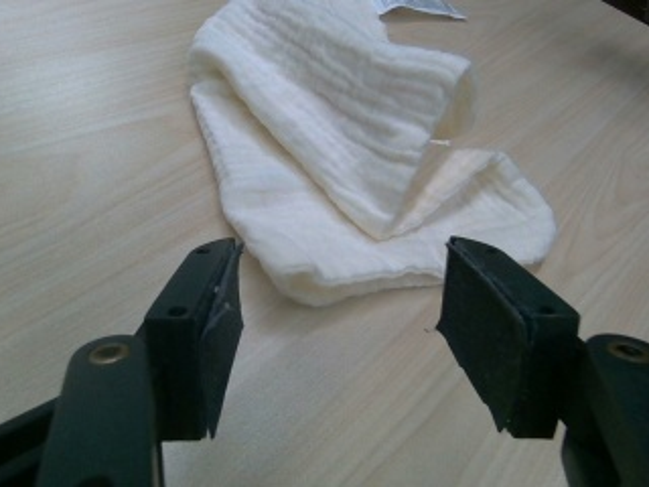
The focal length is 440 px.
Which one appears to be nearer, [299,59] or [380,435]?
[380,435]

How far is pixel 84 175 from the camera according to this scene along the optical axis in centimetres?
17.7

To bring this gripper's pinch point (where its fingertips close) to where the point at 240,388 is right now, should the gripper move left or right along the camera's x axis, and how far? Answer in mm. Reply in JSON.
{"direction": "left", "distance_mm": 32}

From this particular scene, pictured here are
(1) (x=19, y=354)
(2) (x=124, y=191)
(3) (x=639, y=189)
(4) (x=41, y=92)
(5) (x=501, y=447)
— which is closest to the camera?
(1) (x=19, y=354)

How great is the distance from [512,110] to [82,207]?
26.6 cm

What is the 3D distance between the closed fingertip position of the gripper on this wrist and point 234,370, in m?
0.060

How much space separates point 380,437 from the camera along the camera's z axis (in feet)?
0.478

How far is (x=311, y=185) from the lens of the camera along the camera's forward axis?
20.6 cm

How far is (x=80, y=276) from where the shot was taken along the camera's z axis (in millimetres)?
150

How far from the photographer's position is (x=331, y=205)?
202 mm

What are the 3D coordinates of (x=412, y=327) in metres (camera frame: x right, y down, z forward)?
(0.034, 0.033, 0.175)

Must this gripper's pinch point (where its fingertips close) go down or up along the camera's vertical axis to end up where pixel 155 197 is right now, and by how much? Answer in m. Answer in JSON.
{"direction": "up", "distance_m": 0.026}

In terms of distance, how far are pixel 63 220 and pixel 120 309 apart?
0.046 m

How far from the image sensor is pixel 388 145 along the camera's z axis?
187 millimetres

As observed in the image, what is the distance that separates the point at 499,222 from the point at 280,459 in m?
0.145

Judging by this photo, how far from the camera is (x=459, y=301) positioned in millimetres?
95

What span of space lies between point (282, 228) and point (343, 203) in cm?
3.0

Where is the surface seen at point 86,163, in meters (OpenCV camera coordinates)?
(-0.102, -0.034, 0.181)

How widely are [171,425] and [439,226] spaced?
161 mm

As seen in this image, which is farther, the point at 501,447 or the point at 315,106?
the point at 315,106

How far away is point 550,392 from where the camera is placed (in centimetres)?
7.3

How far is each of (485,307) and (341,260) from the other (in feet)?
0.333

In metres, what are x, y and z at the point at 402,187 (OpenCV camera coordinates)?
(0.032, -0.023, 0.185)

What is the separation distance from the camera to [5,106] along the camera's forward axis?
187 millimetres

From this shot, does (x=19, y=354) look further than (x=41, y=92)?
No

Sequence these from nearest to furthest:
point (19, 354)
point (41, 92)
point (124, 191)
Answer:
point (19, 354), point (124, 191), point (41, 92)

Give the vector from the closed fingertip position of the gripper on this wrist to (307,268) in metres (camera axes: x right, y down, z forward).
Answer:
(-0.010, 0.003, 0.045)
